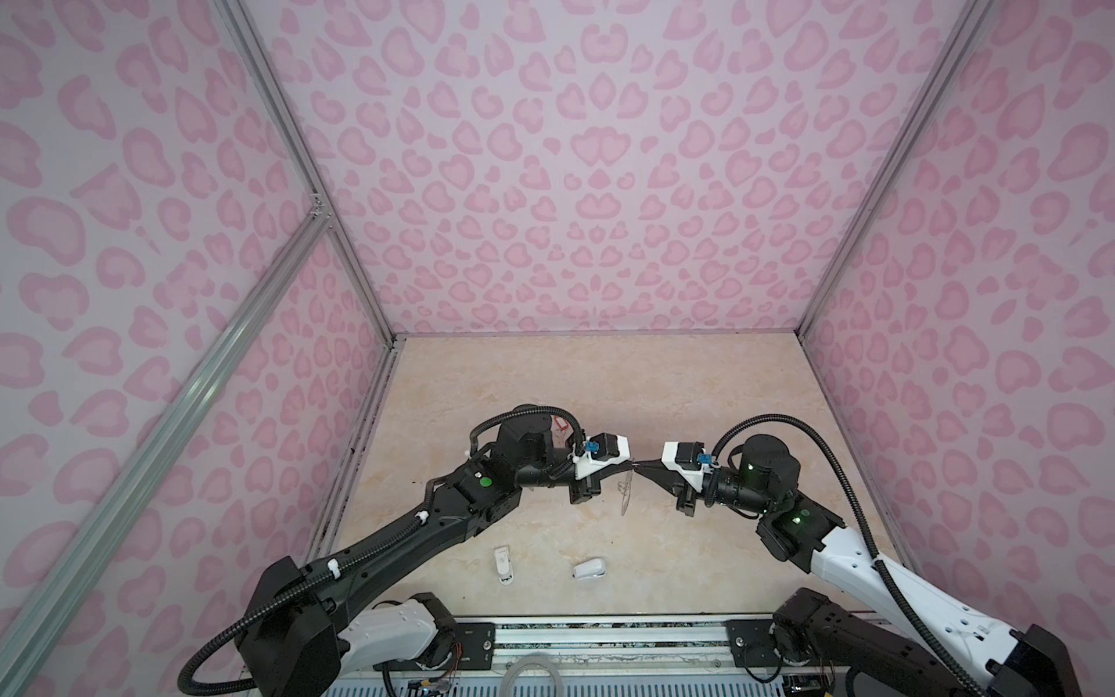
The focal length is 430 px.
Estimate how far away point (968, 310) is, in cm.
76.2
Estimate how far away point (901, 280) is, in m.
0.90
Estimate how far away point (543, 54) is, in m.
0.77
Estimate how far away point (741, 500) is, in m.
0.62
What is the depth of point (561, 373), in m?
1.14
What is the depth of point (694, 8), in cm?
72.1
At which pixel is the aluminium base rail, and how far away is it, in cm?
(470, 654), 73.9 cm
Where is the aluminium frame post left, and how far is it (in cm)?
(263, 67), 74.0 cm
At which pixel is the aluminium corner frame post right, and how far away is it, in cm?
(975, 10), 69.2 cm
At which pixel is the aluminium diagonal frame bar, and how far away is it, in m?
(201, 373), 0.637 m
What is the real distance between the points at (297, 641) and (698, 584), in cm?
66.6
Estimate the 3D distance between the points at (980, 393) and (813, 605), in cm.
46.7
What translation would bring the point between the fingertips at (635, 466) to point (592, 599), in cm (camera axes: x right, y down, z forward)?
-6.5, 26.7, 9.9
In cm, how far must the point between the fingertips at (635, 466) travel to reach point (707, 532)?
30.1
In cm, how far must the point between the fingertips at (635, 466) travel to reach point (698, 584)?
30.8
